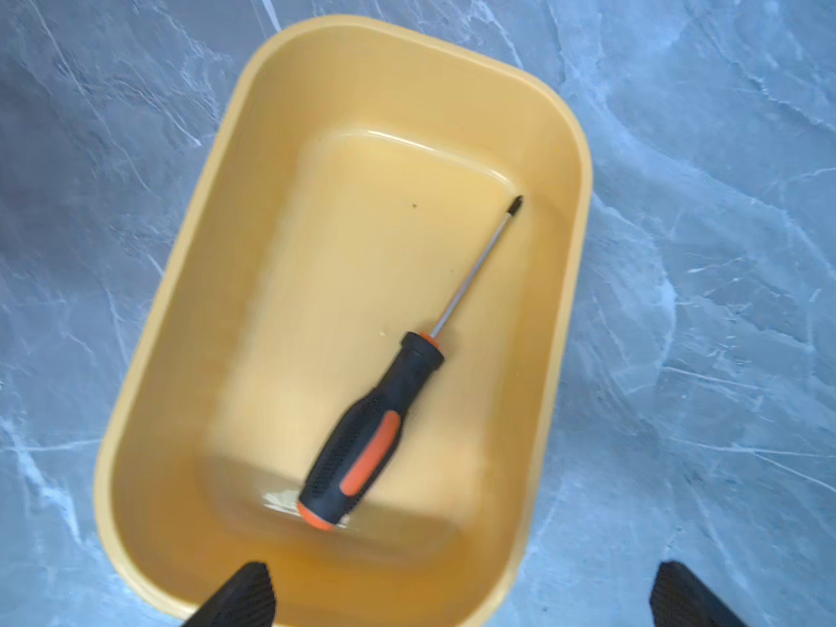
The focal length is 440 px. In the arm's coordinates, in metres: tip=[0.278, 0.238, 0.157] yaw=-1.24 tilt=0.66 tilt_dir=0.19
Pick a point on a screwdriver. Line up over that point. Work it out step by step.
Screwdriver: pixel (357, 451)
Where the gripper would land: (439, 488)
Error right in the image: about -0.041 m
Error up in the image: about 0.020 m
Image right, in the arm's axes = (cos(yaw), sin(yaw)) = (cos(-1.24), sin(-1.24)) = (0.325, -0.946)
Image up, in the arm's axes = (-sin(yaw), cos(yaw)) = (0.946, 0.325)
Move = error right * image right + error up * image up = -0.041 * (0.325, -0.946) + 0.020 * (0.946, 0.325) = (0.006, 0.045) m
Goal = tip + move = (0.278, 0.238) + (0.006, 0.045) = (0.284, 0.283) m
Distance to move = sqrt(0.006^2 + 0.045^2) = 0.045 m
Already lined up (within 0.02 m)? 0.045 >= 0.02, so no
